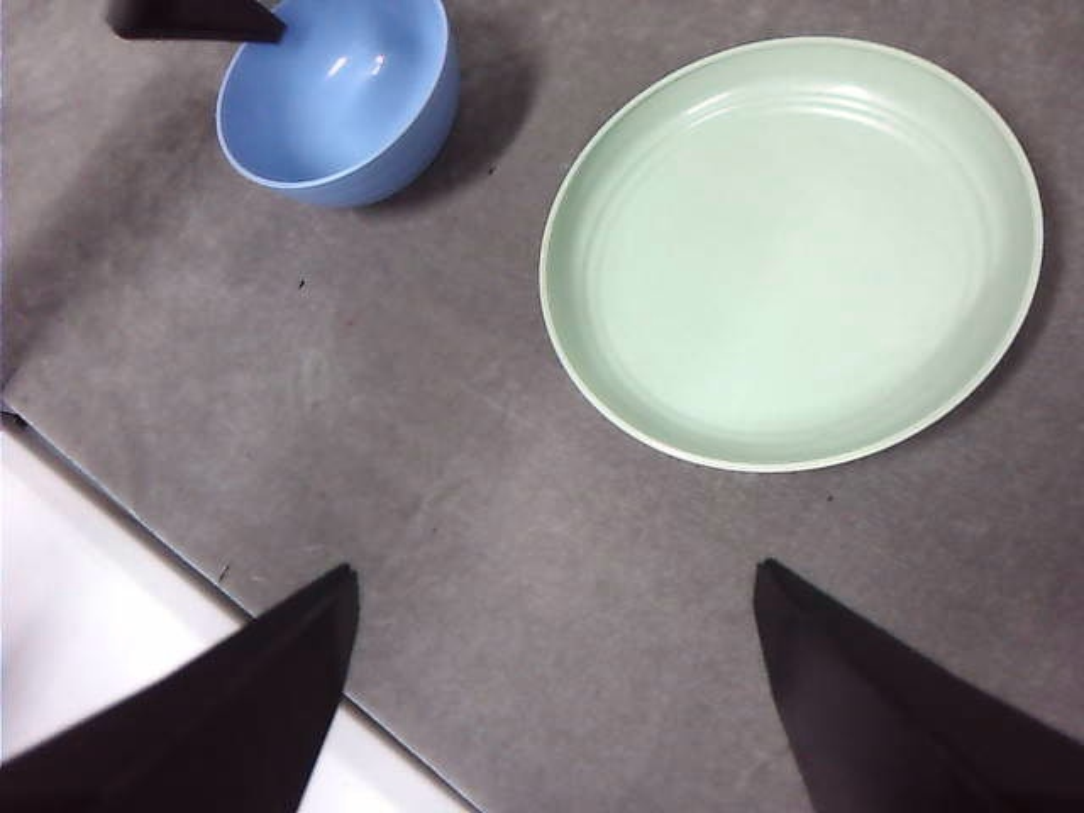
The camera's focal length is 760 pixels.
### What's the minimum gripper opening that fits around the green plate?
7.8 in

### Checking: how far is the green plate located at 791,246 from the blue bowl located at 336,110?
10.8 in

